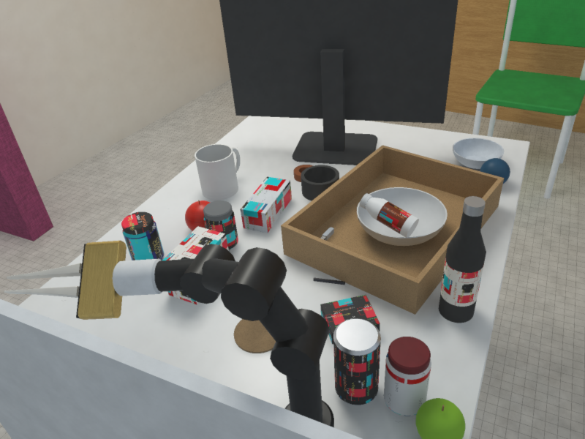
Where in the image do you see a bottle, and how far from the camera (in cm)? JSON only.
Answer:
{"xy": [390, 215], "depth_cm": 97.7}

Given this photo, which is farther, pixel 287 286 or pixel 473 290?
pixel 287 286

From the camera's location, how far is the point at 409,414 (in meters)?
0.720

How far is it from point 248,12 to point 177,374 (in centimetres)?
95.5

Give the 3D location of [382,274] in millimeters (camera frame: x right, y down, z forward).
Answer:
(159, 96, 885)

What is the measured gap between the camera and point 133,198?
2.702 metres

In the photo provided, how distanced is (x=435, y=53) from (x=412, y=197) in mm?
359

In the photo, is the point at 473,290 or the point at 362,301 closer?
the point at 473,290

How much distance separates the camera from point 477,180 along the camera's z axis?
112.0 centimetres

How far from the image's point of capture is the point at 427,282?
0.880m

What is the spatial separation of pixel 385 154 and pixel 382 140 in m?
0.197

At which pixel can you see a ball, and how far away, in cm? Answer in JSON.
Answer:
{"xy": [496, 168], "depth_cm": 115.4}

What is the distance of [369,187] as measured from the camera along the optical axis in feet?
4.021

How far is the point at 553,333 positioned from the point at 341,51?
1.273 metres

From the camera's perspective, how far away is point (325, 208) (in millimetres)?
1102

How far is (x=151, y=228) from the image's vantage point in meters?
1.007

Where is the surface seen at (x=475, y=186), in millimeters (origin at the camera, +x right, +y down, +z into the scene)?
(413, -75, 1130)

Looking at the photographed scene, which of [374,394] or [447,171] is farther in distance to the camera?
[447,171]

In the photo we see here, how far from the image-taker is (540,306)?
188.2 centimetres

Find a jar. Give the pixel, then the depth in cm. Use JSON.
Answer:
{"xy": [221, 220], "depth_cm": 102.2}
